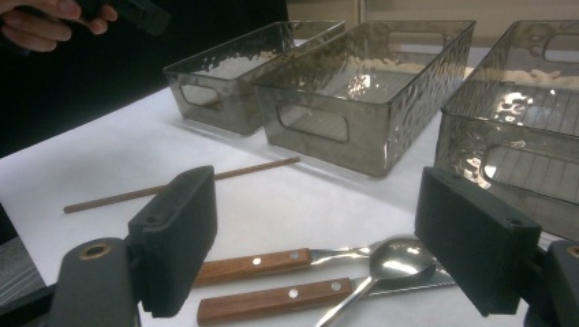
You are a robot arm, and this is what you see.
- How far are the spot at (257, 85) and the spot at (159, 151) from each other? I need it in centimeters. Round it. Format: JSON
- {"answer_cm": 17}
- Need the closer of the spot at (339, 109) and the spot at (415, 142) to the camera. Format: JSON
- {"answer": "spot at (339, 109)"}
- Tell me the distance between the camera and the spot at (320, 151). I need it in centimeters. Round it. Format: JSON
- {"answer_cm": 30}
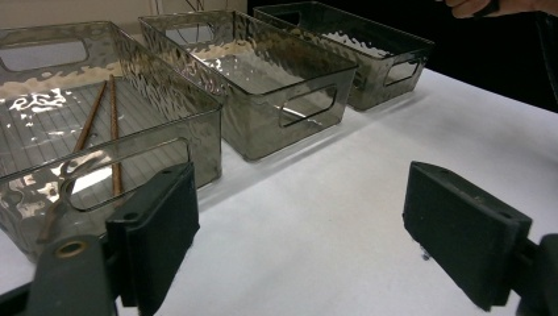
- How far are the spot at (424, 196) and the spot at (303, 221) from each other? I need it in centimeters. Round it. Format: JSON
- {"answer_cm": 16}
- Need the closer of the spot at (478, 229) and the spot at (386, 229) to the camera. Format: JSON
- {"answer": "spot at (478, 229)"}
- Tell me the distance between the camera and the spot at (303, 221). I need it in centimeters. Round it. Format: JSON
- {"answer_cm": 24}
